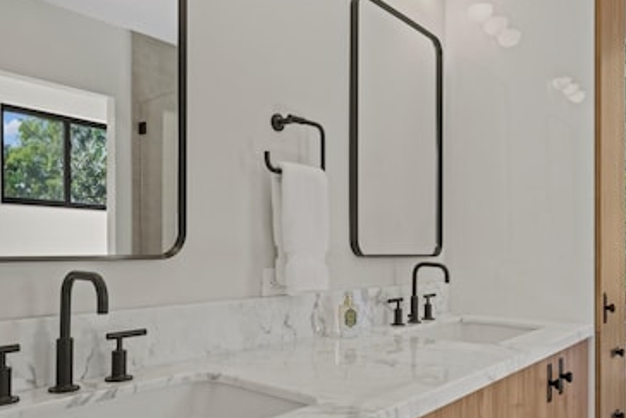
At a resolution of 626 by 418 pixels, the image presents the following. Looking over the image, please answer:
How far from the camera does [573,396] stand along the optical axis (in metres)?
1.82

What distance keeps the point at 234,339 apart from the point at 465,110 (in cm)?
145

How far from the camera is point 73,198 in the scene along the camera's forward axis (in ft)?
3.91

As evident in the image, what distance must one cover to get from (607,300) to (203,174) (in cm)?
159

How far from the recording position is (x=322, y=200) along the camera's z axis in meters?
1.64

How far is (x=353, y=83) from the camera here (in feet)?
6.40

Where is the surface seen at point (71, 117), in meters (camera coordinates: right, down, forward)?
(-0.47, -0.18, 1.20)

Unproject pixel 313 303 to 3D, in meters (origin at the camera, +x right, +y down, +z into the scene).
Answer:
(0.01, 0.28, 1.69)

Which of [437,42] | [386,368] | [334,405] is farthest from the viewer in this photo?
[437,42]

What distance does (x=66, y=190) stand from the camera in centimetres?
119

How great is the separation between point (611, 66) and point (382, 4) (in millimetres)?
911

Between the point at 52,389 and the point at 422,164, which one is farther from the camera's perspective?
the point at 422,164

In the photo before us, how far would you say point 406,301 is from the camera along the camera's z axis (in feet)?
6.99

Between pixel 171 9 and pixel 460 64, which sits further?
pixel 460 64

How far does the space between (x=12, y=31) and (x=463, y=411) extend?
3.70 ft

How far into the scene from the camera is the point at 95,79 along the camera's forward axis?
4.13 ft

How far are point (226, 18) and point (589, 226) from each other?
1434 mm

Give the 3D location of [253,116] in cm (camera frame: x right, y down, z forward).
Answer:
(-15, -24, 156)

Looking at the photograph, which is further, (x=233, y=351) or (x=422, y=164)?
(x=422, y=164)

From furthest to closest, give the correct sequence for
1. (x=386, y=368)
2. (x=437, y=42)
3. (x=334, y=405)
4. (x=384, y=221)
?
(x=437, y=42)
(x=384, y=221)
(x=386, y=368)
(x=334, y=405)

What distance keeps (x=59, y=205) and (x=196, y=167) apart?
33 centimetres

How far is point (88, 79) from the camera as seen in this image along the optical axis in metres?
1.25

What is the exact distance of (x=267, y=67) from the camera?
161cm
